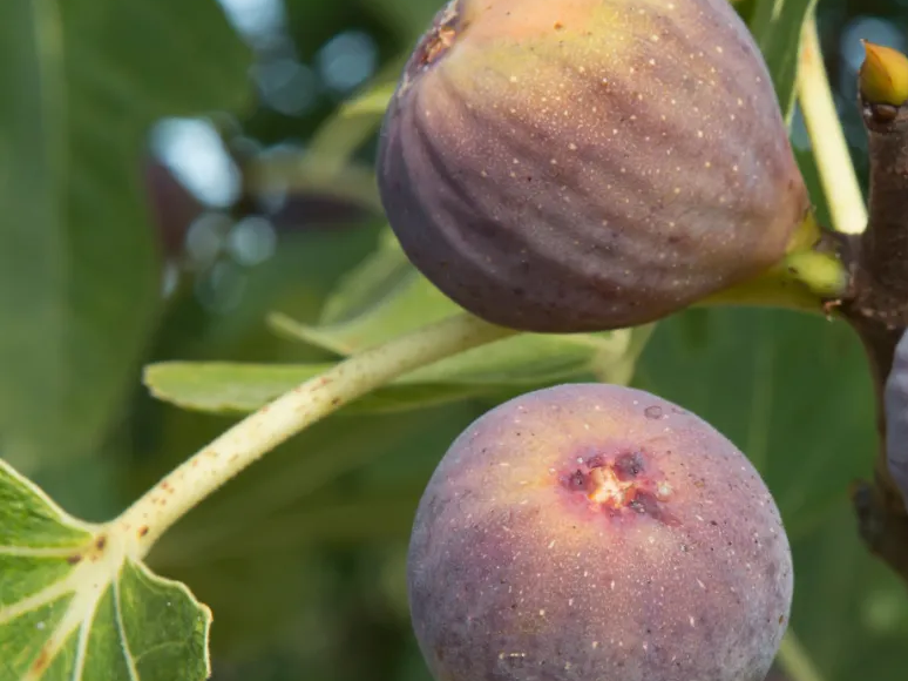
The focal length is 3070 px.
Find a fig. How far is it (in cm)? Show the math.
Position in the image: (589, 137)
Endpoints: (385, 126), (790, 150)
Size in the image = √((790 − 385)² + (150 − 126)²) = 406 px
Real size ≈ 4.8 cm
Depth = focal length × real size / size in the image = 3070 × 4.8 / 406 = 36.3 cm
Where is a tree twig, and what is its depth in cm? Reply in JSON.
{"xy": [881, 316], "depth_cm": 38.4}
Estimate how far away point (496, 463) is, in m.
0.355
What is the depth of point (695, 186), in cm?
35.9
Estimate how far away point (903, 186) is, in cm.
36.8
